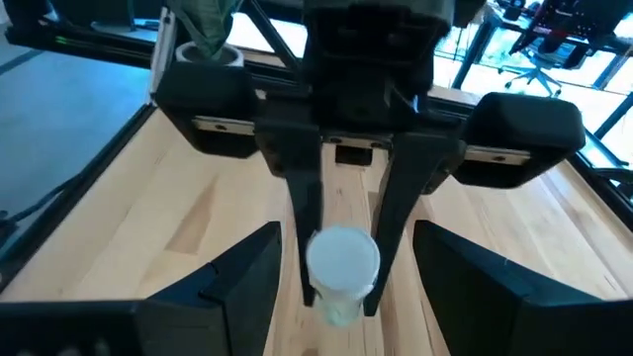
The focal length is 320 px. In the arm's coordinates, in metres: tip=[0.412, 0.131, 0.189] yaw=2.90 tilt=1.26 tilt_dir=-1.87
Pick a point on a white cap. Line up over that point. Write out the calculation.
White cap: at (341, 253)
Spot straight below the gripper: (351, 240)
Offset right in the picture: about -0.003 m
Offset up in the picture: about -0.004 m
Picture right, in the arm's axes = (cos(yaw), sin(yaw)) = (cos(2.90), sin(2.90)) = (-0.971, 0.239)
Picture up, in the arm's axes = (-sin(yaw), cos(yaw)) = (-0.239, -0.971)
Move = offset right * picture right + offset up * picture up = -0.003 * (-0.971, 0.239) + (-0.004) * (-0.239, -0.971) = (0.004, 0.003) m
Target = tip + move = (0.412, 0.131) + (0.004, 0.003) = (0.416, 0.134) m
Distance to move = sqrt(0.004^2 + 0.003^2) = 0.005 m
Lined up already (within 0.02 m)? 0.005 < 0.02, so yes
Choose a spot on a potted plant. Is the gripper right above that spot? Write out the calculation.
Potted plant: at (205, 15)
Spot straight below the gripper: (351, 240)
Offset right in the picture: about -0.158 m
Offset up in the picture: about 0.368 m
Picture right, in the arm's axes = (cos(yaw), sin(yaw)) = (cos(2.90), sin(2.90)) = (-0.971, 0.239)
Picture up, in the arm's axes = (-sin(yaw), cos(yaw)) = (-0.239, -0.971)
Move = offset right * picture right + offset up * picture up = -0.158 * (-0.971, 0.239) + 0.368 * (-0.239, -0.971) = (0.065, -0.395) m
Target = tip + move = (0.412, 0.131) + (0.065, -0.395) = (0.477, -0.264) m
Distance to move = sqrt(0.065^2 + (-0.395)^2) = 0.400 m
Lined up (within 0.02 m)? 0.400 >= 0.02, so no
